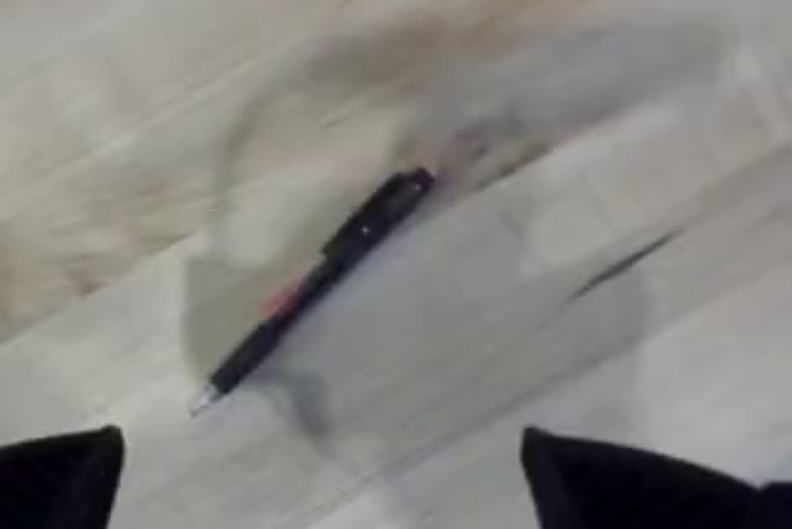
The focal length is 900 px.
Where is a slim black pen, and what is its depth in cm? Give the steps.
Location: (399, 195)
Edge pixels: (191, 405), (425, 170)
Size in the image = sqrt((425 - 191)^2 + (405 - 170)^2) = 332 px
Physical size ≈ 14.3 cm
Distance = focal length * physical size / size in the image = 900 * 14.3 / 332 = 38.8 cm
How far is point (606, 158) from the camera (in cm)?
38.1
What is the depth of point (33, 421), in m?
0.399
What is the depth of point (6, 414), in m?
0.399
